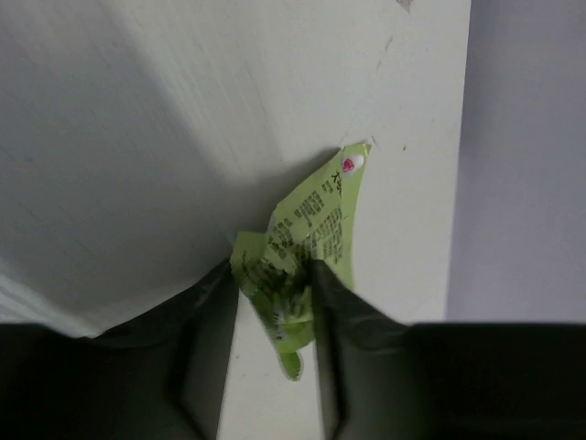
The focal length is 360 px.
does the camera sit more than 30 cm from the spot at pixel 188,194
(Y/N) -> N.
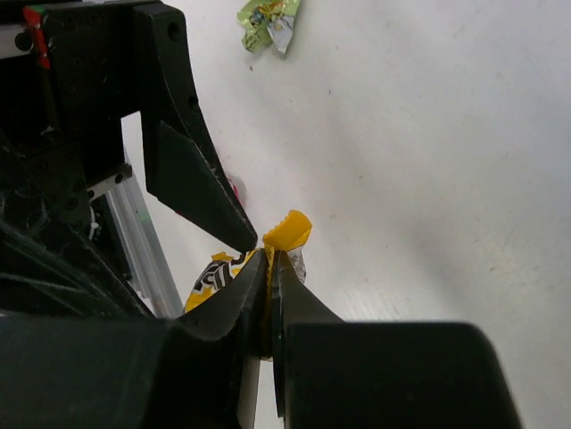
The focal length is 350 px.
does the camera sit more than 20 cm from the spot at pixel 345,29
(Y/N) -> Y.
